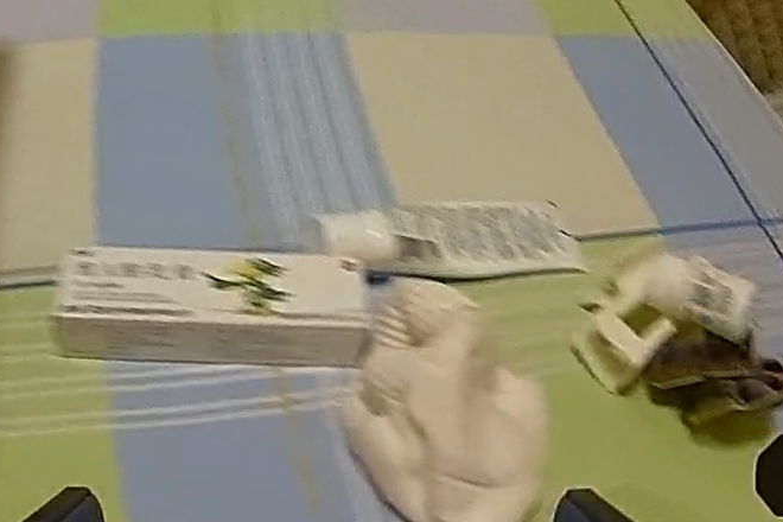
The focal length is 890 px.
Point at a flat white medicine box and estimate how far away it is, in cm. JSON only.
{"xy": [214, 306], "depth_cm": 33.8}
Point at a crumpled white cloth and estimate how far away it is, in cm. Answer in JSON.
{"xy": [445, 434], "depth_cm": 29.4}
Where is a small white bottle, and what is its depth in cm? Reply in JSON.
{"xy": [698, 290], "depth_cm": 34.7}
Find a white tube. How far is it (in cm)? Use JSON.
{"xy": [450, 236], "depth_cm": 40.1}
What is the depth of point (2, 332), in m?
0.342
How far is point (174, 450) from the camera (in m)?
0.322
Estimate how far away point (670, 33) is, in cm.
57.6
